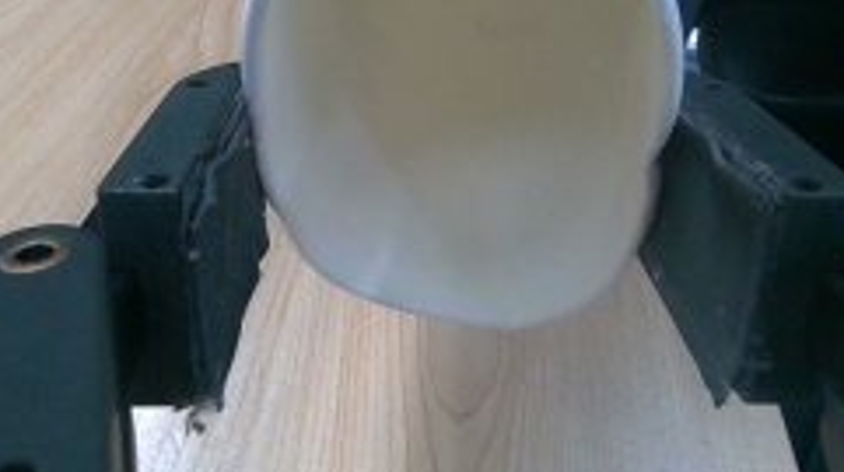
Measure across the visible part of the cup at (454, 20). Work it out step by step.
Physical size: about 4.9 cm
Edge pixels: (246, 20), (677, 20)
Size in the image = 677 - 246 = 431 px
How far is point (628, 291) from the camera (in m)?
0.264
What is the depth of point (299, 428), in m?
0.208
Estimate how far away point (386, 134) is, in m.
0.122
